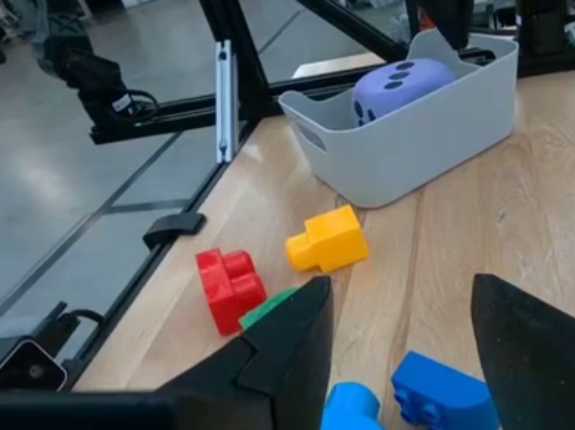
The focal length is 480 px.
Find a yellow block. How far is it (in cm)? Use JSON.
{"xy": [330, 246], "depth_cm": 34.7}
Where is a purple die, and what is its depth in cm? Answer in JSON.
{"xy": [400, 83], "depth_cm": 39.3}
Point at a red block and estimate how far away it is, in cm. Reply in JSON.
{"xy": [232, 284], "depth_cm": 32.8}
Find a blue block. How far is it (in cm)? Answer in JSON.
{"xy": [443, 398], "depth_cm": 22.0}
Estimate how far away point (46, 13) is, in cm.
60.5
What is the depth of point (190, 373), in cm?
6.3
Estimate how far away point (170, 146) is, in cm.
277.3
